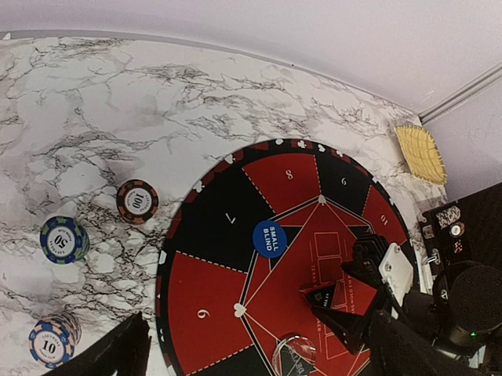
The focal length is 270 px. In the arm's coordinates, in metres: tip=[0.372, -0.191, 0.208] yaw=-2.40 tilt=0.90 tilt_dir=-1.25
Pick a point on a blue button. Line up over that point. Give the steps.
Blue button: pixel (269, 235)
Where the gripper would land: (175, 303)
Gap right in the picture ≈ 0.113 m
Gap up in the picture ≈ 0.085 m
Picture right, in the arm's axes = (cos(yaw), sin(yaw)) = (cos(-2.40), sin(-2.40)) = (-0.737, -0.675)
Picture up, in the arm's axes = (-sin(yaw), cos(yaw)) = (0.675, -0.737)
Move = gap right · picture right + gap up · picture up = 0.113 · (-0.737, -0.675) + 0.085 · (0.675, -0.737) = (-0.026, -0.139) m
New position = tip + move = (0.372, -0.191) + (-0.026, -0.139) = (0.346, -0.330) m
Distance to move = √((-0.026)² + (-0.139)²) = 0.141 m
Already lined up (within 0.02 m)? 0.141 ≥ 0.02, so no
